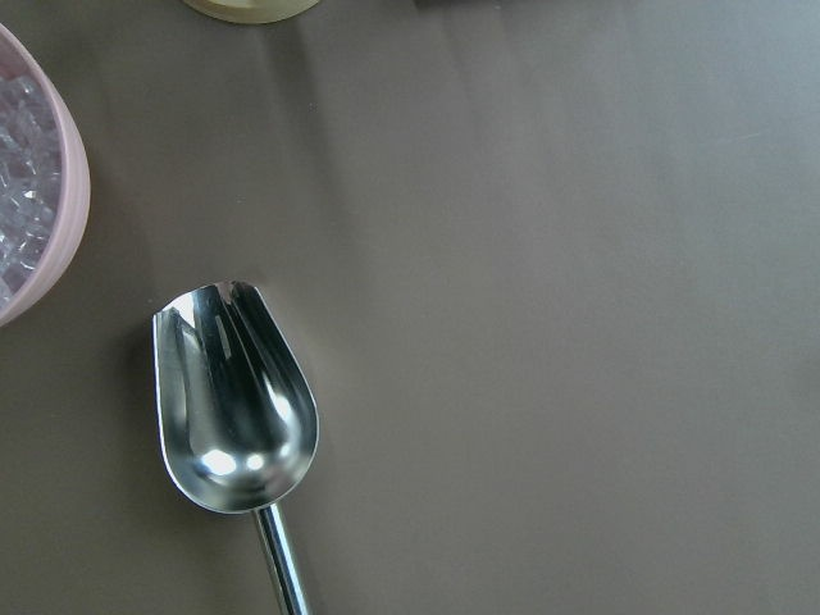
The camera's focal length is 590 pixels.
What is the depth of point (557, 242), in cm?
42.3
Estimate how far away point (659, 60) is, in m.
0.43
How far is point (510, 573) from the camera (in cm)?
42.1
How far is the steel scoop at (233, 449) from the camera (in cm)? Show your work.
Real size ≈ 9.4 cm
Endpoints: (163, 455), (316, 444)
Size in pixels = sqrt((316 - 163)^2 + (455 - 444)^2) = 153 px
Depth = focal length * real size / size in pixels = 590 * 9.4 / 153 = 36.2 cm
